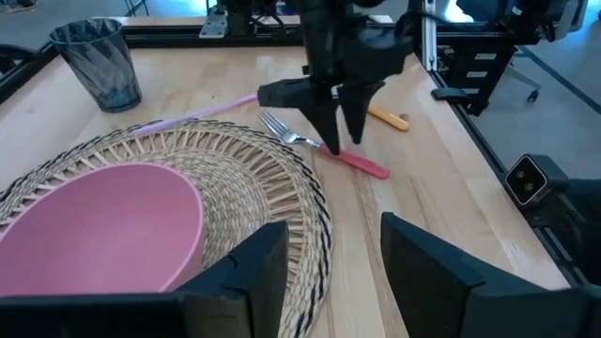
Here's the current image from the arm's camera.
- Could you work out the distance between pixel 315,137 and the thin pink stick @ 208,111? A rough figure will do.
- 170 millimetres
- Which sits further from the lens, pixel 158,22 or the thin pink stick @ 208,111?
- pixel 158,22
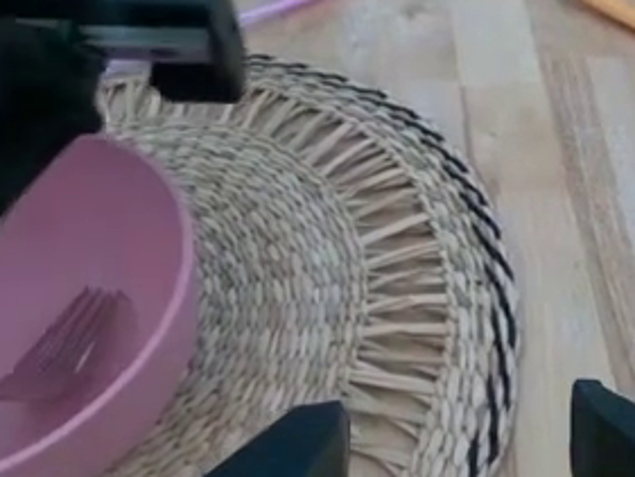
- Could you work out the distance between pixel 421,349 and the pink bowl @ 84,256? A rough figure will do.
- 143 millimetres
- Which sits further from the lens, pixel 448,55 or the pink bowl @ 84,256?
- pixel 448,55
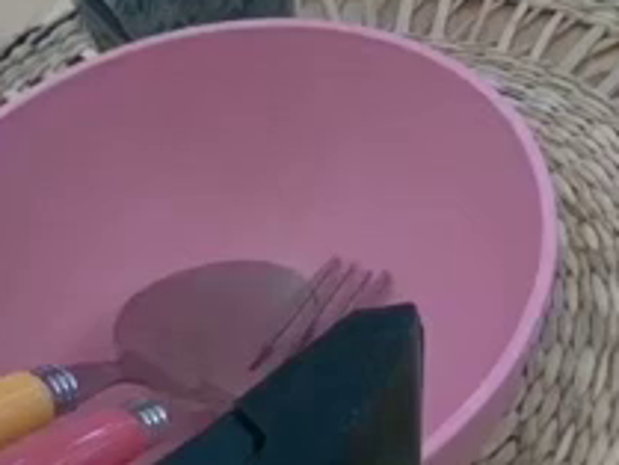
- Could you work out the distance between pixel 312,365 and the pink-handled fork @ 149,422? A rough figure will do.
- 119 millimetres
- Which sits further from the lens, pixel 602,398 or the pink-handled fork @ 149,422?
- pixel 602,398
